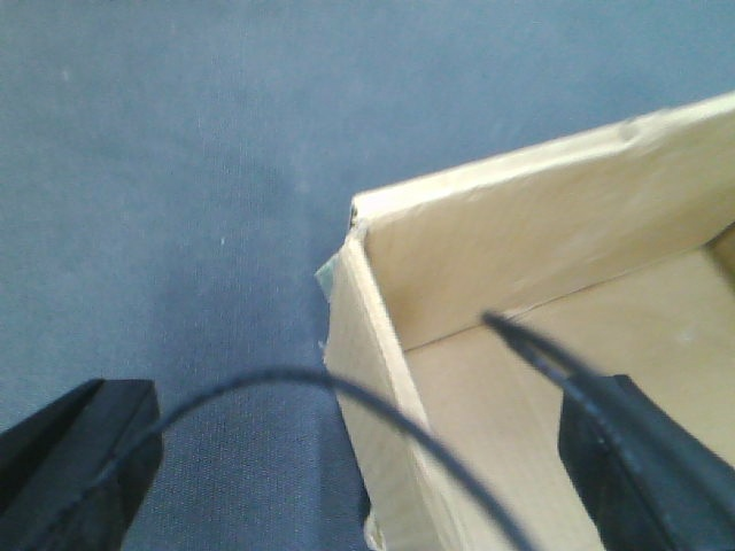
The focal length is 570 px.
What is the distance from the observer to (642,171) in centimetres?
29.7

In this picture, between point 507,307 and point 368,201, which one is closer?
point 368,201

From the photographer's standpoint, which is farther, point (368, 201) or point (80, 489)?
point (368, 201)

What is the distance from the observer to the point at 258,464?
36.6 cm

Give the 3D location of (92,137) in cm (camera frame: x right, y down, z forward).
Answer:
(-22.1, -9.5, 48.2)

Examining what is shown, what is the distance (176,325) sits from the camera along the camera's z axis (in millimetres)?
410

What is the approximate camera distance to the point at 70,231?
43.9 cm

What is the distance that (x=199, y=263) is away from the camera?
1.425 ft

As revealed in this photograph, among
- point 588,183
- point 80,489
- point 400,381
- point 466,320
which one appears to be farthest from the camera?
point 466,320

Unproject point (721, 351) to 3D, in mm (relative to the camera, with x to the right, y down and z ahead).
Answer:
(277, 77, 430)

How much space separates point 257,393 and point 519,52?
16.44 inches

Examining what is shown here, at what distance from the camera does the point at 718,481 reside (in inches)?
2.91

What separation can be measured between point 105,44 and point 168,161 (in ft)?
0.493

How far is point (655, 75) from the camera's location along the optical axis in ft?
1.836

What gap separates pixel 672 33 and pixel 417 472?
1.852 ft

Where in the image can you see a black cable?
[285, 374]

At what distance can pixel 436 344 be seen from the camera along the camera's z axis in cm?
40.9

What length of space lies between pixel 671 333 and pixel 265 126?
36.8 cm
